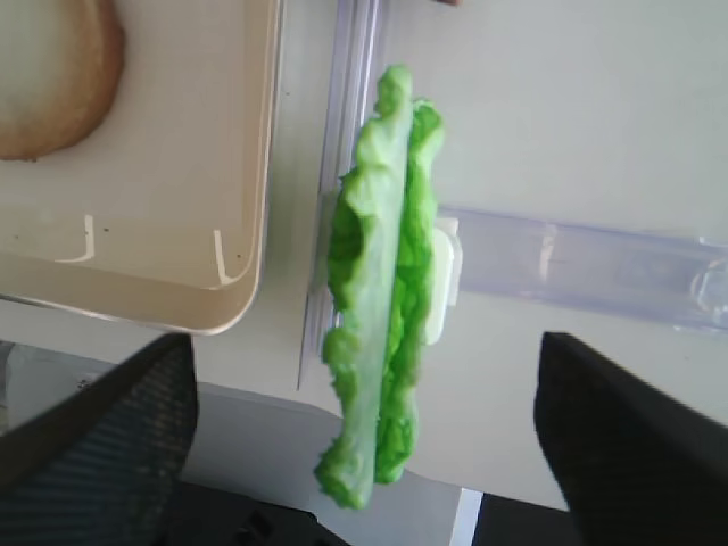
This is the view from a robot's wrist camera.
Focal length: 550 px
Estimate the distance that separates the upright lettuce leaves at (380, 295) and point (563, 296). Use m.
The distance is about 0.138 meters.
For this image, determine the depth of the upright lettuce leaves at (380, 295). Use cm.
Depth: 11.3 centimeters.
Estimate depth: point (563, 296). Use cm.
The depth is 22.7 centimeters.
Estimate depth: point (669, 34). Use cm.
I'd estimate 19.6 centimeters.
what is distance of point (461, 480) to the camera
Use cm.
Around 25.8 centimeters.
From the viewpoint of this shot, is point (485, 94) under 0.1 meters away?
No.
